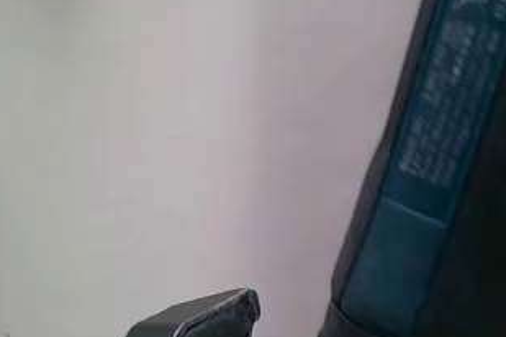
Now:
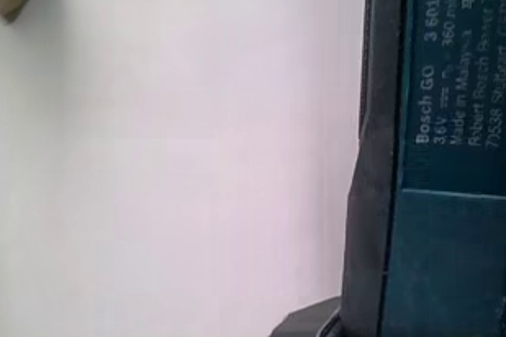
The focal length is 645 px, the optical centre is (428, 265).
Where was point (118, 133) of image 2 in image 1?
[121, 15]
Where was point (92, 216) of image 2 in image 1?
[89, 90]
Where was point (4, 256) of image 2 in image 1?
out of view
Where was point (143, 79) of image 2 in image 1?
out of view
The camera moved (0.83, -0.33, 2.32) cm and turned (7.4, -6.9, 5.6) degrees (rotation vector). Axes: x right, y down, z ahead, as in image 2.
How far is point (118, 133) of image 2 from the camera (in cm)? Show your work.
Same point in image 1: (121, 15)
Lens distortion: small
Without the rotation = (121, 15) rotated by (-7.4, 6.9, -5.6) degrees = (204, 141)
Shift in x = 204 - 118 = 86 px
Pixels from centre = 204 - 428 = -224 px
Depth = (focal length * move right - pixels from centre * move ahead) / shift = (645 * 0.83 - (-224) * 2.32) / 86 = (535.35 - (-519.68)) / 86 = 1055.03 / 86 = 12.3 cm
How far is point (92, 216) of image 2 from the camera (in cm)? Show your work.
Same point in image 1: (89, 90)
Lens distortion: small
Without the rotation = (89, 90) rotated by (-7.4, 6.9, -5.6) degrees = (179, 211)
Shift in x = 179 - 92 = 87 px
Pixels from centre = 179 - 428 = -249 px
Depth = (focal length * move right - pixels from centre * move ahead) / shift = (645 * 0.83 - (-249) * 2.32) / 87 = (535.35 - (-577.68)) / 87 = 1113.03 / 87 = 12.8 cm
